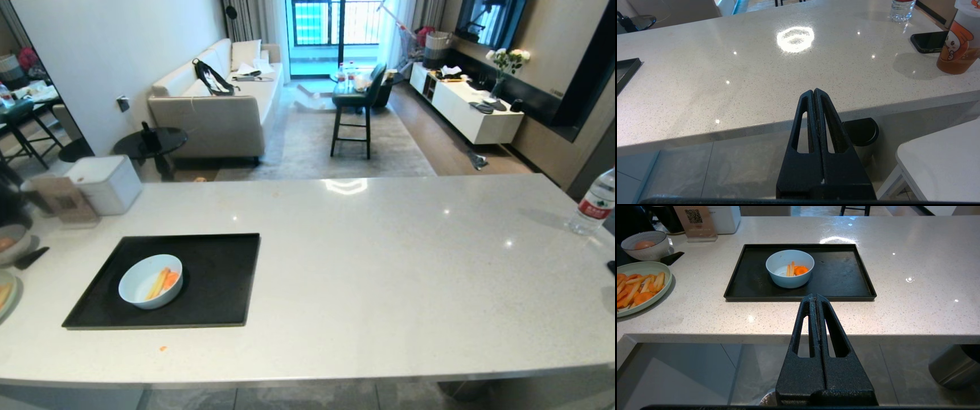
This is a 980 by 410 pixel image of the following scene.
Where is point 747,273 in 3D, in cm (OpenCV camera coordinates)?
(-13.9, -10.3, 50.6)

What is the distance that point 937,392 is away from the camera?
108.5 cm

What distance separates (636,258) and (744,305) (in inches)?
14.16

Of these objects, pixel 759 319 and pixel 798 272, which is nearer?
pixel 759 319

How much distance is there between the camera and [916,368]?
1.184m

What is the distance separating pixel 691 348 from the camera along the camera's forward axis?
0.632 meters

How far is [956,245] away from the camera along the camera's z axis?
635 mm

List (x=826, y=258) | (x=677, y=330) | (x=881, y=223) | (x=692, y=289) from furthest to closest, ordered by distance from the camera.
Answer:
(x=881, y=223) → (x=826, y=258) → (x=692, y=289) → (x=677, y=330)

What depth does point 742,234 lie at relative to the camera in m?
0.668

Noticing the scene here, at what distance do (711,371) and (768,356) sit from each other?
1.611 feet

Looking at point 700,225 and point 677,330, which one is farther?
point 700,225

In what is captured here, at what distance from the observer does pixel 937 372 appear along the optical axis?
1.111 m

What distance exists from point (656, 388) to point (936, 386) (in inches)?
54.68

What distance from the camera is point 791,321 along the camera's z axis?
0.405 metres

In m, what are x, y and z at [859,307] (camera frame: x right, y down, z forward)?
(0.144, -0.009, 0.437)

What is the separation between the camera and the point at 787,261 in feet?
1.684

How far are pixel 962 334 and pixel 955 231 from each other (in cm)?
53.2

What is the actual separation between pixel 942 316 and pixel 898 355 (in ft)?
3.079

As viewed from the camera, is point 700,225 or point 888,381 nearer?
point 700,225

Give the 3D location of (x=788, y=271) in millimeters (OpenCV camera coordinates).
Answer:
(-29, -105, 495)

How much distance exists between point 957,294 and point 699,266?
709 millimetres

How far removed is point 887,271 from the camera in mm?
534

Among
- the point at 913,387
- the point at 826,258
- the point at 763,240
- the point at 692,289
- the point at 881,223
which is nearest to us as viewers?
the point at 692,289
